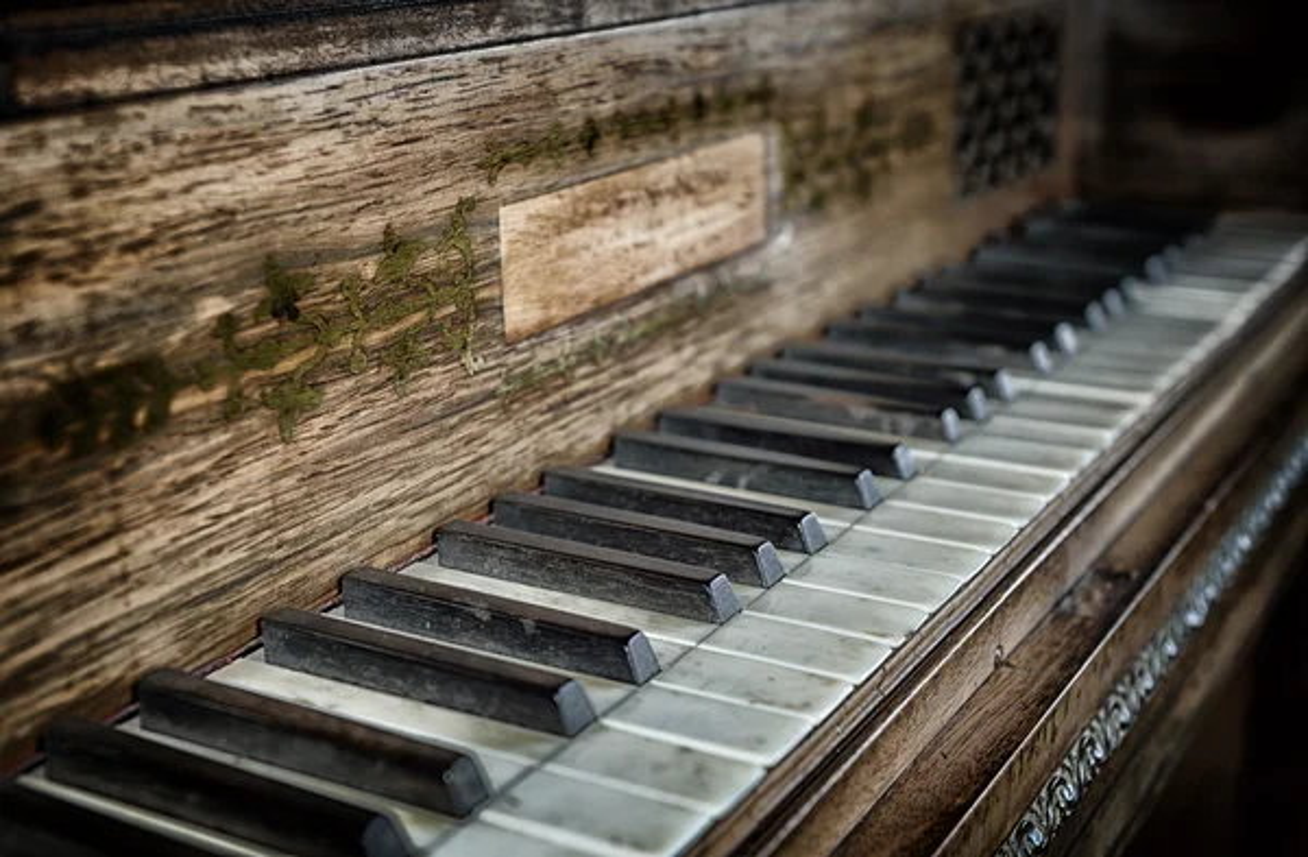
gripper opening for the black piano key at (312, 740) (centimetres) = 1.3
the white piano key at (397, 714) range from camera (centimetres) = 52.9
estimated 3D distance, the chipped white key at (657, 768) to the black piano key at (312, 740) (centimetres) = 7.4
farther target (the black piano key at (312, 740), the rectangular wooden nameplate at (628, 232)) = rectangular wooden nameplate
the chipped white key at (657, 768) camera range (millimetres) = 502
